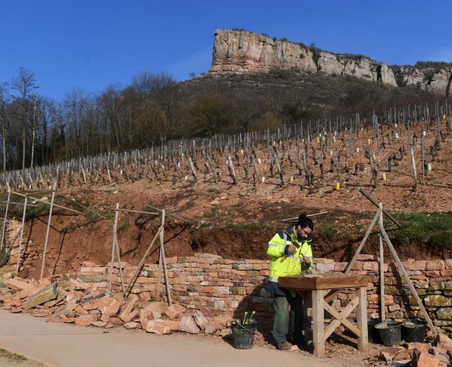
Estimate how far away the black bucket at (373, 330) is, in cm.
717.6
